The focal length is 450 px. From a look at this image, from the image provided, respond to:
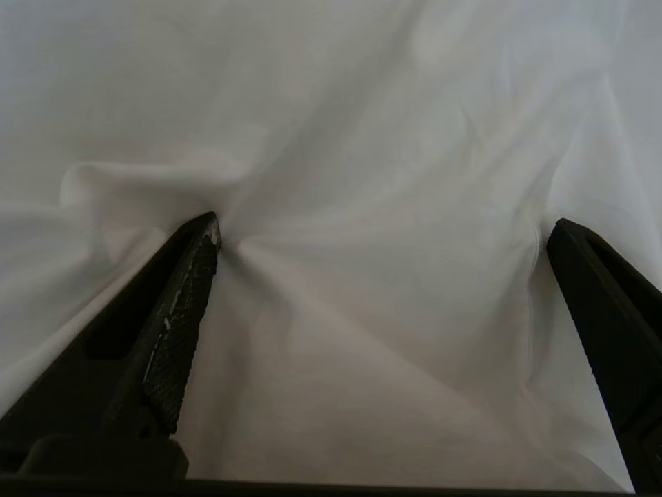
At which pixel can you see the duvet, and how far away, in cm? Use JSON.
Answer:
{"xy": [372, 137], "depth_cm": 14.3}

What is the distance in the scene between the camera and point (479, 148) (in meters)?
0.140

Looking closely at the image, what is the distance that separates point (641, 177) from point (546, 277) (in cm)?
4.5

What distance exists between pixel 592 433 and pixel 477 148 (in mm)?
91

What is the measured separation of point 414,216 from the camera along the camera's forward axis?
133mm

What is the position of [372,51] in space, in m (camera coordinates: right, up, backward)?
(0.014, 0.066, -0.151)

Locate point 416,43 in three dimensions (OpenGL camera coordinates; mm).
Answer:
(29, 69, -152)

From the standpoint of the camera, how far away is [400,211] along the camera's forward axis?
5.32 inches

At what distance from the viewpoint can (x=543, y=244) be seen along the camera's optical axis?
13.7cm

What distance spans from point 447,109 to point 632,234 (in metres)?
0.070

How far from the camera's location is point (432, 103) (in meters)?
0.143

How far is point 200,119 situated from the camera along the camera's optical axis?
14.9 centimetres

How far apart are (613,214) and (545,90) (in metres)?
0.045

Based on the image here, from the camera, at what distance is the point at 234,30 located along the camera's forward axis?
0.152 meters

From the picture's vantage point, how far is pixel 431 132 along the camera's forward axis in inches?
5.54
